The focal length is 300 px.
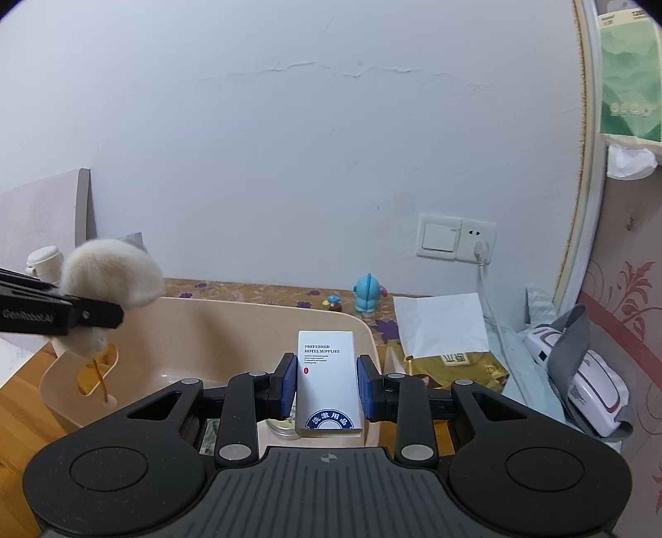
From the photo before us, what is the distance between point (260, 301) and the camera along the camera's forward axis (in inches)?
23.57

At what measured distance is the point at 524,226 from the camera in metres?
0.578

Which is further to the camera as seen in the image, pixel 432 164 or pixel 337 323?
pixel 432 164

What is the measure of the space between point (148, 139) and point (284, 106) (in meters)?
0.315

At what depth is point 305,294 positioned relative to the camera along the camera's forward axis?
0.633 m

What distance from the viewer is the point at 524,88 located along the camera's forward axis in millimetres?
446

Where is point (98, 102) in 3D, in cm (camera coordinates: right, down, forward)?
(-55.9, -46.1, 49.1)

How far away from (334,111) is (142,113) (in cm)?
42.9

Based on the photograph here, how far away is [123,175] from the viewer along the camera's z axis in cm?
57.6

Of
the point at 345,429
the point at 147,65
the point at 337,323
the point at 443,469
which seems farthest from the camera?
the point at 147,65

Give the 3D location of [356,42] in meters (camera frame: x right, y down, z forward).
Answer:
(0.057, -0.476, 0.447)

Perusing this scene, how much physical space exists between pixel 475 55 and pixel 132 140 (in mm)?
761

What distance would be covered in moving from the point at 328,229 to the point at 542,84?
0.595 m

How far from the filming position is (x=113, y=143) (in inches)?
21.28

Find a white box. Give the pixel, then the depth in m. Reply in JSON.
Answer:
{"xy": [328, 380], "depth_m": 0.131}

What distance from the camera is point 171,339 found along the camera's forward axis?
356 mm

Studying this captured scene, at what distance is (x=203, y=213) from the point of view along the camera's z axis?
612 millimetres

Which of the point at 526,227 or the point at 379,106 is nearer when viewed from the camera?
the point at 379,106
